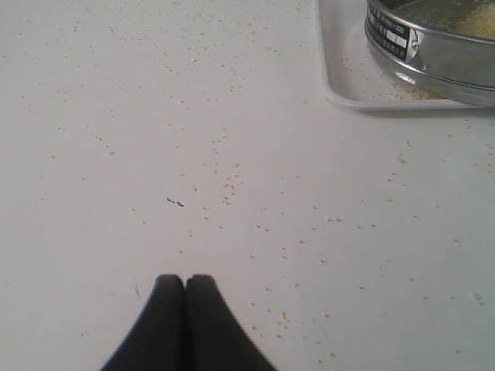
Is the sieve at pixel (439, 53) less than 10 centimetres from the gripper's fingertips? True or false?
False
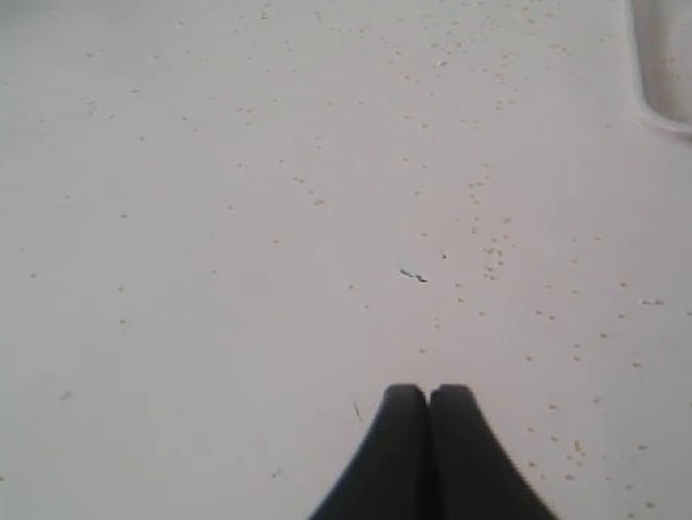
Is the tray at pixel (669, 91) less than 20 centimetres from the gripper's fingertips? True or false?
False
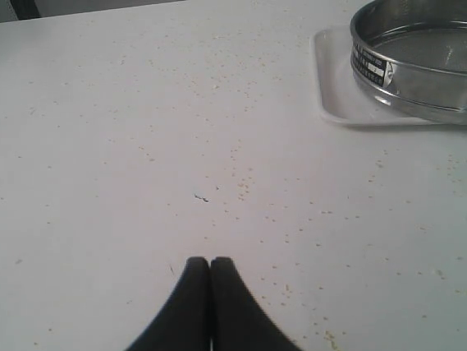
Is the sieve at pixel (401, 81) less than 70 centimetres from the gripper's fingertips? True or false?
True
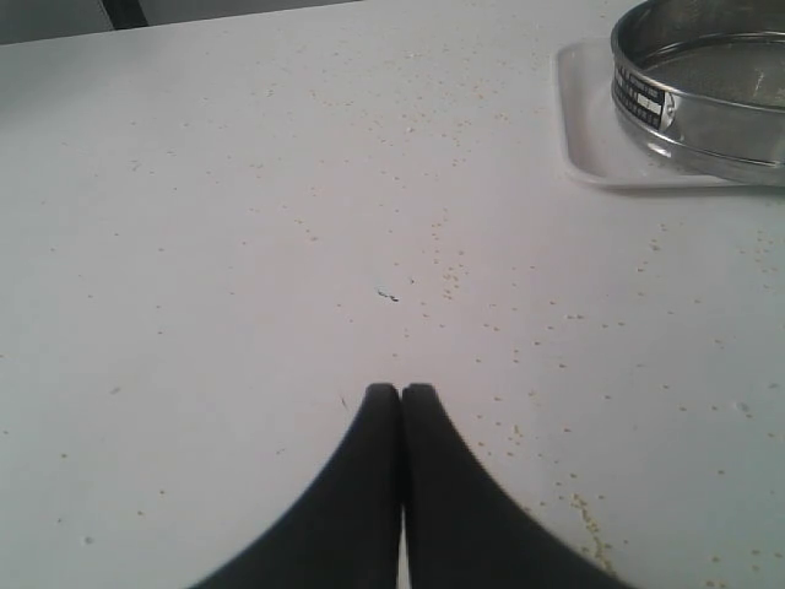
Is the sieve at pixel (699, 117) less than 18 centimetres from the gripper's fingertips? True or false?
False
